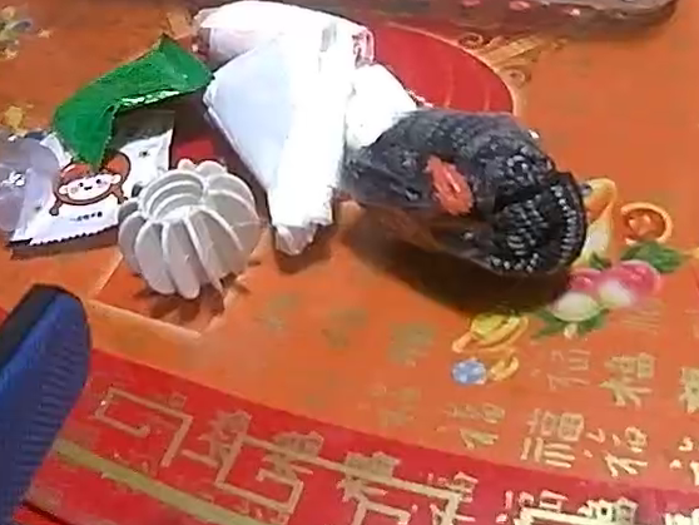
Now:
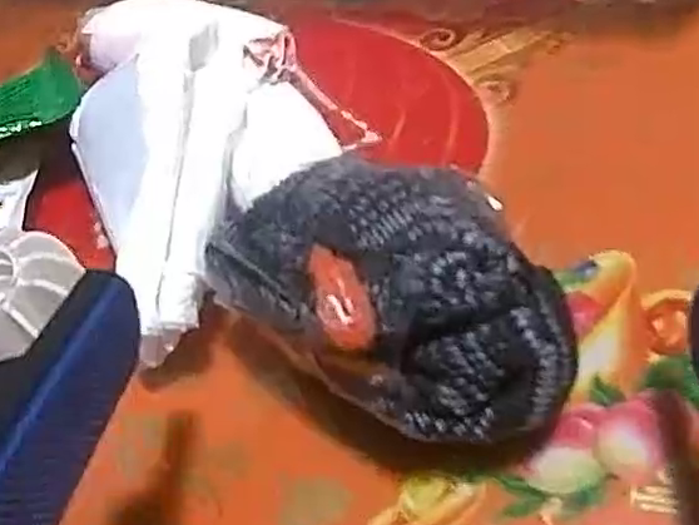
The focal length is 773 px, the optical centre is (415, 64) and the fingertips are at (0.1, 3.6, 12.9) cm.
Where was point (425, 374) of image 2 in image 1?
[500, 229]
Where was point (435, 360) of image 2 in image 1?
[508, 218]
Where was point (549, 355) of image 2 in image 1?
[572, 216]
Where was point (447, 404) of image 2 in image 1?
[513, 247]
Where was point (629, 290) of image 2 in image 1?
[612, 202]
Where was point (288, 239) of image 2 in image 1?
[409, 154]
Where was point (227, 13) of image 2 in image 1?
[322, 15]
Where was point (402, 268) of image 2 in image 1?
[486, 166]
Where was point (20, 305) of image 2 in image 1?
[213, 206]
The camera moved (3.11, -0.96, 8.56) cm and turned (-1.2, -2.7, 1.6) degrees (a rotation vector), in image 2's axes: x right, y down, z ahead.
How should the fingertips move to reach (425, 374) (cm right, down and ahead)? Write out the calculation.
In image 1: (500, 229)
Lens distortion: noticeable, but triangulation still works here
With the camera's turn undone = (500, 229) rotated by (1.2, 2.7, -1.6) degrees = (541, 210)
Shift in y = 210 − 374 = -164 px
Pixels from centre = 210 − 64 = 146 px
Depth = (focal length × move down − pixels from centre × move ahead) ÷ shift = (773 × (-0.96) − 146 × 8.56) ÷ (-164) = (-742.08 − 1249.76) ÷ (-164) = -1991.84 ÷ (-164) = 12.1 cm
Right of the camera ≈ 0.2 cm
Down from the camera ≈ 5.1 cm
From the fingertips = (right, down, depth) − fingertips = (0.2, 5.1, 12.1) − (0.1, 3.6, 12.9) = (0.1, 1.5, -0.8) cm
Between the fingers? maybe
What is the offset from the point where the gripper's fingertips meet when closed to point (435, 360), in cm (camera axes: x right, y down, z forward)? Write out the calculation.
In image 1: (508, 218)
Lens distortion: noticeable, but triangulation still works here
With the camera's turn undone = (508, 218) rotated by (1.2, 2.7, -1.6) degrees = (549, 199)
Shift in y = 199 − 360 = -161 px
Pixels from centre = 199 − 64 = 135 px
Depth = (focal length × move down − pixels from centre × move ahead) ÷ shift = (773 × (-0.96) − 135 × 8.56) ÷ (-161) = (-742.08 − 1155.6) ÷ (-161) = -1897.68 ÷ (-161) = 11.8 cm
Right of the camera ≈ 0.3 cm
Down from the camera ≈ 4.8 cm
From the fingertips = (right, down, depth) − fingertips = (0.3, 4.8, 11.8) − (0.1, 3.6, 12.9) = (0.2, 1.2, -1.1) cm
Between the fingers? yes
